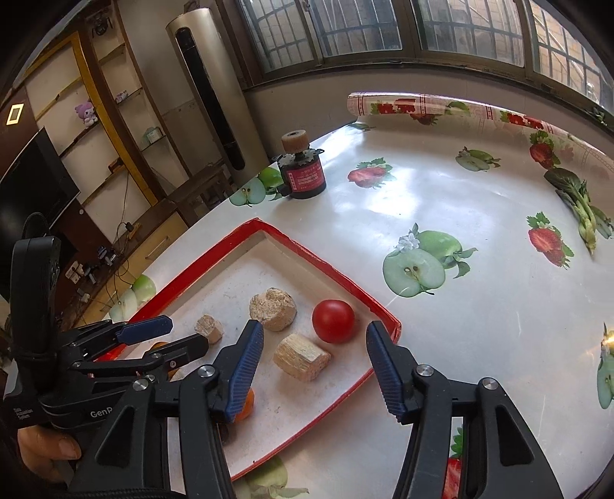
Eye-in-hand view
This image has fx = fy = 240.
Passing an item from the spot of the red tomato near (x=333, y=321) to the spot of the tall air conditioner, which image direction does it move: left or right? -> Left
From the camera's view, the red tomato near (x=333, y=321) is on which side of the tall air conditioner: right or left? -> Right
